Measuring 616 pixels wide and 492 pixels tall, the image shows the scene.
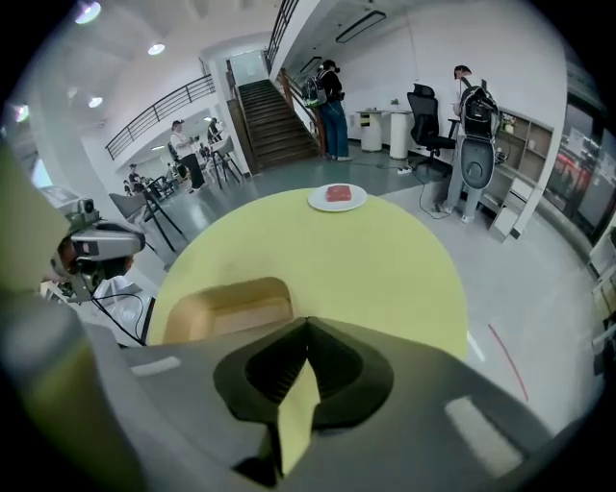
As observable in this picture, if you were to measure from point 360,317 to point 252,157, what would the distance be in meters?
2.656

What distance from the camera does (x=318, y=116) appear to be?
193.2 cm

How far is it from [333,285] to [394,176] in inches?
67.73

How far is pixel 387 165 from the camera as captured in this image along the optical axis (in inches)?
64.61

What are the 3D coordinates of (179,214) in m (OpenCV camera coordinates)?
(-2.127, -0.515, 1.899)

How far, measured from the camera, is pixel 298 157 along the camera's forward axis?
7.967 ft

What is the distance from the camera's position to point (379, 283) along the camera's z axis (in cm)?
18.6

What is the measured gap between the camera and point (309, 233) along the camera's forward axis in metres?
0.290

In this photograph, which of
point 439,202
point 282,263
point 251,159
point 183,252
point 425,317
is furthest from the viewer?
point 251,159

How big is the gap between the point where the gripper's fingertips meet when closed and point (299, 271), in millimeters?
123

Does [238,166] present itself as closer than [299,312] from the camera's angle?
No

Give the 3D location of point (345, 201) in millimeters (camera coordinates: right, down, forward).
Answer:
(91, -111, 344)

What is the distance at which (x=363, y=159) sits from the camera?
6.399ft

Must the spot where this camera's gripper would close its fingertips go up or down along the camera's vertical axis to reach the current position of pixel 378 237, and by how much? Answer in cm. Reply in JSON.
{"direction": "up", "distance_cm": 6.8}

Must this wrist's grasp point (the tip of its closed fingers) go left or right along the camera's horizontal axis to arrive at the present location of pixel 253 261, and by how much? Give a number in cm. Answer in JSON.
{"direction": "left", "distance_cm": 9.6}

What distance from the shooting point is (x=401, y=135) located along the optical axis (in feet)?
5.164

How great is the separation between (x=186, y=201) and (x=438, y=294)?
3.559 m

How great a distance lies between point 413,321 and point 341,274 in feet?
0.378

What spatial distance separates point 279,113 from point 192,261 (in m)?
3.944

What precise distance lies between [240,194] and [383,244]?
197.3cm

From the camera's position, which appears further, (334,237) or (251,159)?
(251,159)

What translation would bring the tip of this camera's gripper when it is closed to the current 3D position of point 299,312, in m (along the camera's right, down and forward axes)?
(-0.004, 0.035, 0.074)

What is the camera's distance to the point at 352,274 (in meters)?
0.207

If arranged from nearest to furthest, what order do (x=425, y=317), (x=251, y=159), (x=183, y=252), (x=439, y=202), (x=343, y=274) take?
(x=425, y=317)
(x=343, y=274)
(x=183, y=252)
(x=439, y=202)
(x=251, y=159)

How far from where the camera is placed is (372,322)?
154 millimetres

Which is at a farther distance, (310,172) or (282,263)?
(310,172)

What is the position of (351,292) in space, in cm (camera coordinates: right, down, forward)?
(5.9, 6.4, 18.7)
